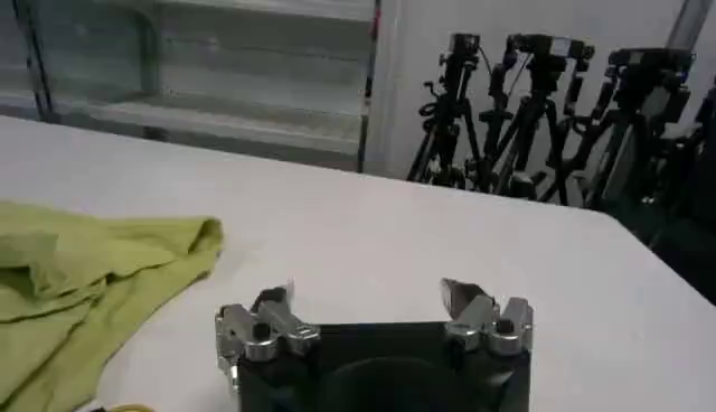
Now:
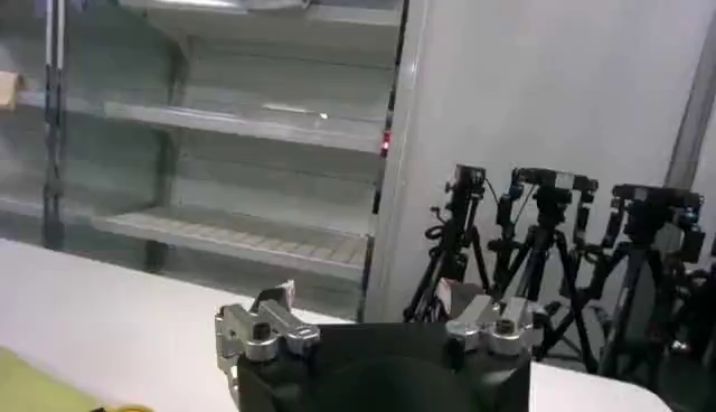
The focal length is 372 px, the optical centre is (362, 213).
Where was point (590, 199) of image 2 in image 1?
[584, 68]
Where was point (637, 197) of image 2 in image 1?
[631, 61]
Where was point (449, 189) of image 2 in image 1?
[443, 62]
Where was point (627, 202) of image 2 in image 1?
[621, 68]
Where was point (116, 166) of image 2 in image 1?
[99, 52]
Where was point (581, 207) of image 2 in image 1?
[574, 78]
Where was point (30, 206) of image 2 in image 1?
[21, 98]
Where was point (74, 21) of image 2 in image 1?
out of view
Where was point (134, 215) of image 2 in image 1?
[128, 104]
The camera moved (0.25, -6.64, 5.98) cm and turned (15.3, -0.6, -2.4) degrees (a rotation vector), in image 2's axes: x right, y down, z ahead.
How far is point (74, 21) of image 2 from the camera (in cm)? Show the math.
Match in image 1: out of view, so can't triangulate
Depth by eye ≈ 103.5 cm
